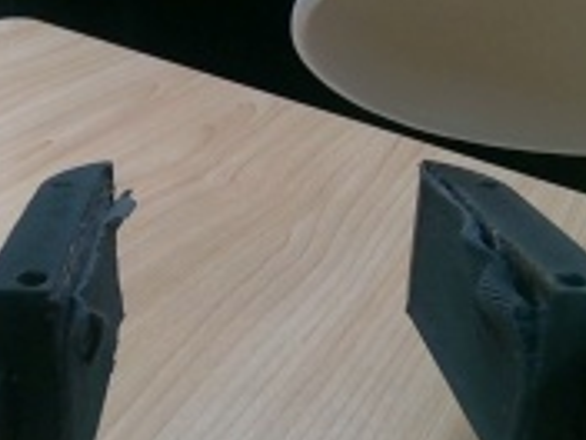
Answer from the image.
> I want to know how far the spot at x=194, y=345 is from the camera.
27.5 cm
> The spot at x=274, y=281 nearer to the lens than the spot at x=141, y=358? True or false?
False
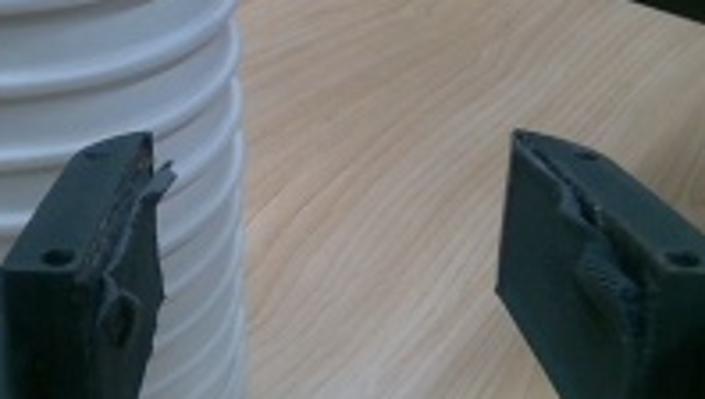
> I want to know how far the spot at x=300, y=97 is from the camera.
37.6 cm
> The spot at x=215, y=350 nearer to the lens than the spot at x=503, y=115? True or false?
True
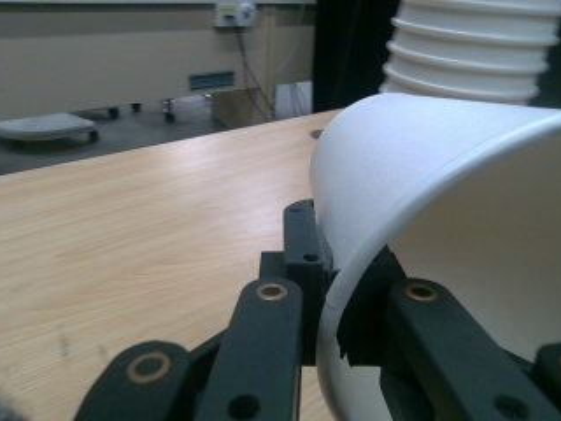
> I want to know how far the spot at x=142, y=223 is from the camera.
36.7 cm
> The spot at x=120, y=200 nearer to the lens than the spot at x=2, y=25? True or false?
True
